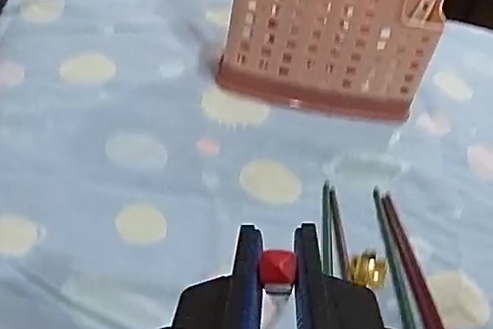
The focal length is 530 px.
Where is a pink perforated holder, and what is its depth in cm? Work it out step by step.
Position in the image: (336, 24)
Edge pixels: (233, 2), (434, 48)
Size in pixels = √((434 - 233)² + (48 - 2)²) = 206 px
Actual size ≈ 17.7 cm
Depth = focal length × actual size / size in pixels = 530 × 17.7 / 206 = 45.5 cm
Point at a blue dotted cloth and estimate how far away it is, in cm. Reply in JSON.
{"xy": [95, 178], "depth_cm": 36.3}
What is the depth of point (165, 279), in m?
0.31
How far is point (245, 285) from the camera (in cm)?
9.6
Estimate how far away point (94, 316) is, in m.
0.28
